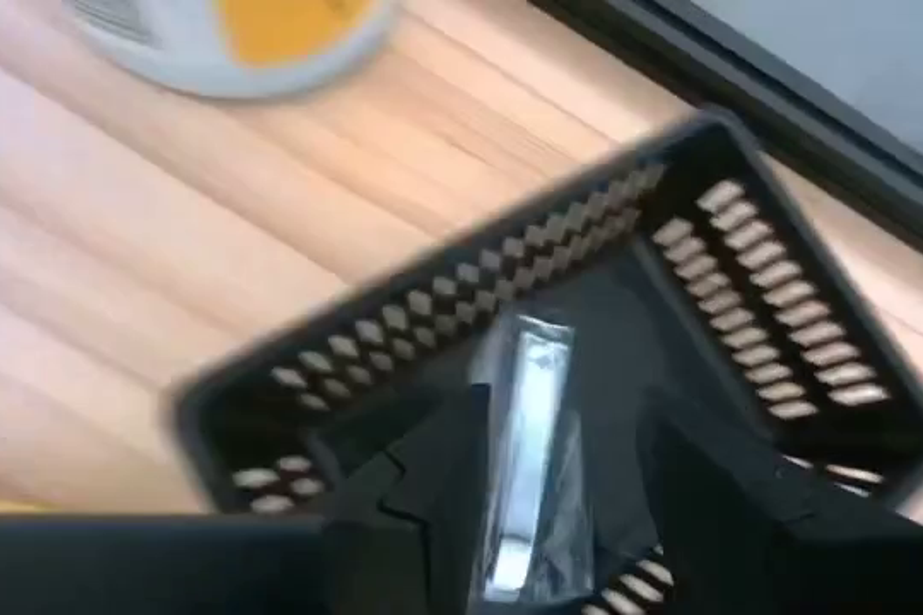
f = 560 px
For a straight-on approach to the black bin seen at (751,257), shift the end effector 6 centimeters right and 1 centimeter up.
Depth-wise, along the approach, the black bin seen at (751,257) lies in front of the fingers by 7 centimeters.
